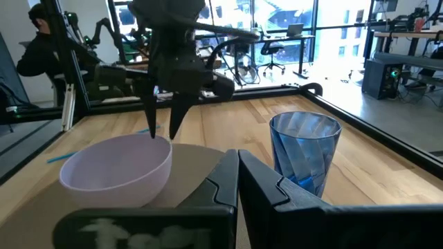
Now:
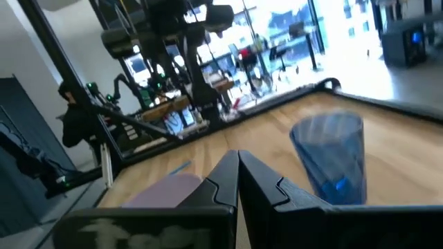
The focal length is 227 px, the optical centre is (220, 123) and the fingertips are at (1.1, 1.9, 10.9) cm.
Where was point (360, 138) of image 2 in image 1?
[334, 141]
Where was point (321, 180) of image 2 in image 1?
[287, 172]
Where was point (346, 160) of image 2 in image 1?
[316, 159]
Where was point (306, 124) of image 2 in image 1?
[287, 117]
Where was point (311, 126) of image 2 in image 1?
[292, 120]
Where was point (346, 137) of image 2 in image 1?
[322, 137]
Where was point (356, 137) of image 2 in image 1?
[332, 139]
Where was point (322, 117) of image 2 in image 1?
[304, 114]
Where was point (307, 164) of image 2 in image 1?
[278, 154]
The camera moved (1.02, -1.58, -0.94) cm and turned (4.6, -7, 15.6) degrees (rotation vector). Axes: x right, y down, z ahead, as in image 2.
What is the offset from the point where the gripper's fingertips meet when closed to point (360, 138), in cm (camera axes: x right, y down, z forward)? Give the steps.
Match in image 1: (334, 141)
Lens distortion: small
With the camera's turn undone = (334, 141) rotated by (-4.6, 7, -15.6) degrees = (375, 123)
Shift in x = 375 - 360 = 15 px
Pixels from centre = 375 - 220 = 155 px
Depth = (focal length · move right - pixels from centre · move ahead) / shift = (227 · 1.02 - 155 · (-0.94)) / 15 = (231.54 - (-145.7)) / 15 = 377.24 / 15 = 25.1 cm
Right of the camera ≈ 15.7 cm
Down from the camera ≈ 1.7 cm
From the fingertips = (right, down, depth) - fingertips = (15.7, 1.7, 25.1) - (1.1, 1.9, 10.9) = (14.6, -0.2, 14.2) cm
If I closed now, would that point be between the fingertips? no
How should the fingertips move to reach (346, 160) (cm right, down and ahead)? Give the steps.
Match in image 1: (316, 159)
Lens distortion: small
With the camera's turn undone = (316, 159) rotated by (-4.6, 7, -15.6) degrees = (361, 147)
Shift in x = 361 - 346 = 15 px
Pixels from centre = 361 - 220 = 141 px
Depth = (focal length · move right - pixels from centre · move ahead) / shift = (227 · 1.02 - 141 · (-0.94)) / 15 = (231.54 - (-132.54)) / 15 = 364.08 / 15 = 24.3 cm
Right of the camera ≈ 13.7 cm
Down from the camera ≈ 4.1 cm
From the fingertips = (right, down, depth) - fingertips = (13.7, 4.1, 24.3) - (1.1, 1.9, 10.9) = (12.6, 2.2, 13.4) cm
If I closed now, would that point be between the fingertips? no
